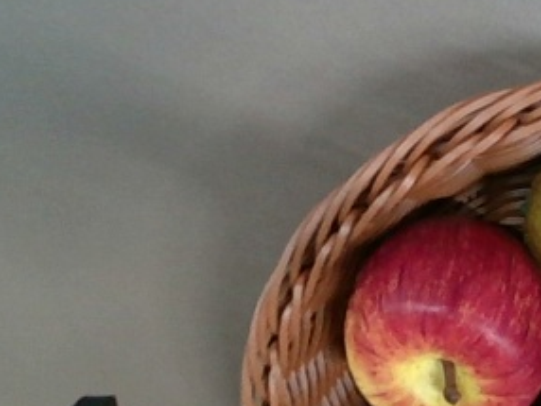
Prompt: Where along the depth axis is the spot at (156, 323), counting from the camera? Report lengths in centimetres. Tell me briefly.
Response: The z-distance from the camera to the spot at (156, 323) is 33.4 centimetres.

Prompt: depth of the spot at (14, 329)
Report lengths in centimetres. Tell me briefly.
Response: From where the picture was taken, the spot at (14, 329) is about 35.0 centimetres away.

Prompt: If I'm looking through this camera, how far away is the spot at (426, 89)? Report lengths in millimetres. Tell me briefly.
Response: The spot at (426, 89) lies at roughly 280 millimetres from the camera.

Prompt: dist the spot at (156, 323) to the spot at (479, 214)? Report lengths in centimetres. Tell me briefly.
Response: Measured point to point, the spot at (156, 323) and the spot at (479, 214) are 15.0 centimetres apart.

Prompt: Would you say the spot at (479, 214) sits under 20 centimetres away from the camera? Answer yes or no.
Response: No.

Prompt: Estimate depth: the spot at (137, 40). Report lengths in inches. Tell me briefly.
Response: The spot at (137, 40) appears at a camera distance of 11.8 inches.

